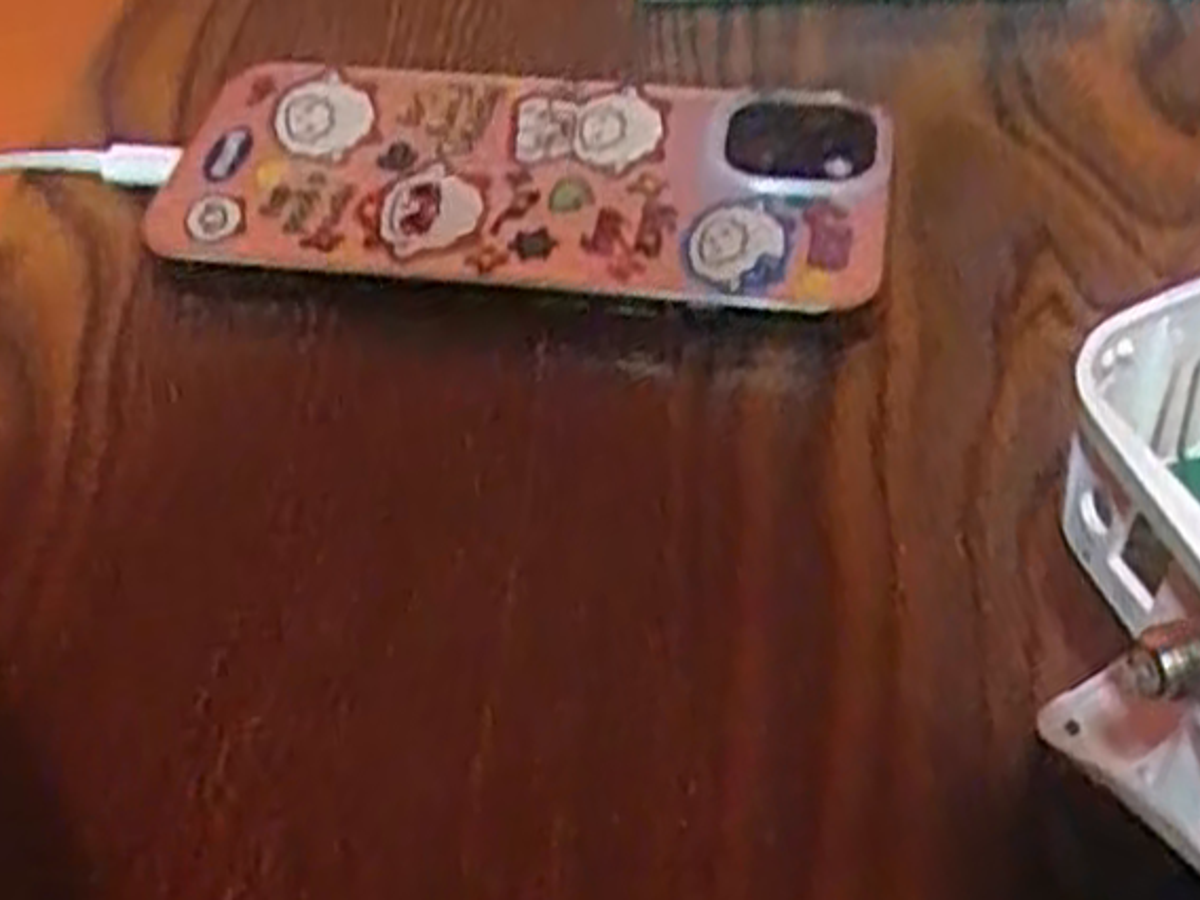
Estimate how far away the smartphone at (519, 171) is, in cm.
30.2
